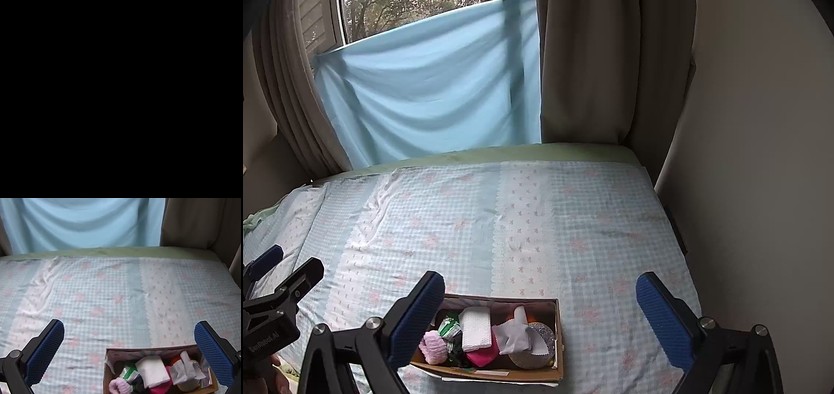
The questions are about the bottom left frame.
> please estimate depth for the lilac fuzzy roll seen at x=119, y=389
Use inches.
14.7 in
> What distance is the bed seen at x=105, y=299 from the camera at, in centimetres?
67.7 cm
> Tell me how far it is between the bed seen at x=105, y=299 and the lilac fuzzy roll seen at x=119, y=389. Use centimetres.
39.2 cm
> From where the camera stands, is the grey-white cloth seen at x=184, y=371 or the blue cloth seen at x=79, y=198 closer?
the grey-white cloth
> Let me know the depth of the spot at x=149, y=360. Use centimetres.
45.0 cm
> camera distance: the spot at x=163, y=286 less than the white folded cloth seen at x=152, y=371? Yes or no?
no
